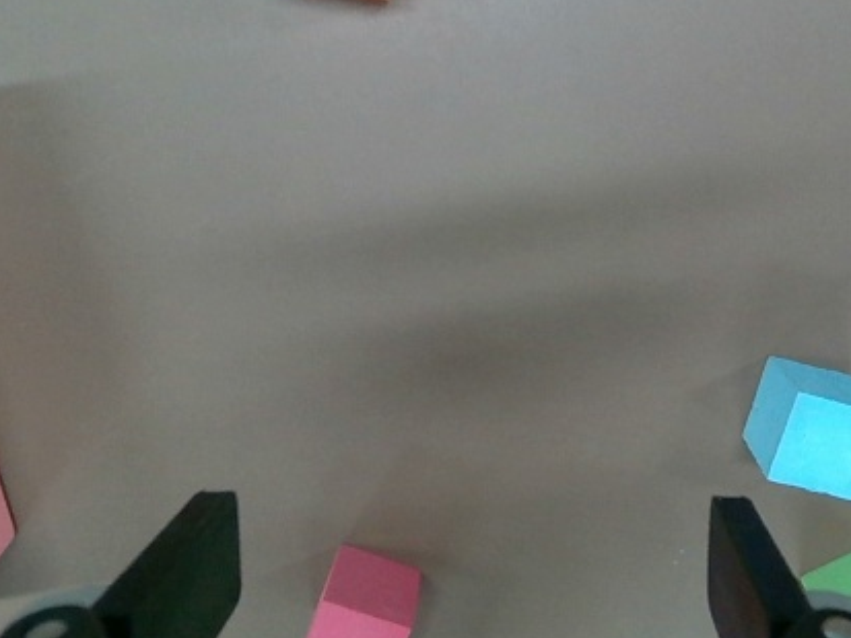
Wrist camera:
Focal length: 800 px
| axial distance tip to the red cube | 307 mm |
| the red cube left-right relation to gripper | Left |
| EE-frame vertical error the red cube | 217 mm down |
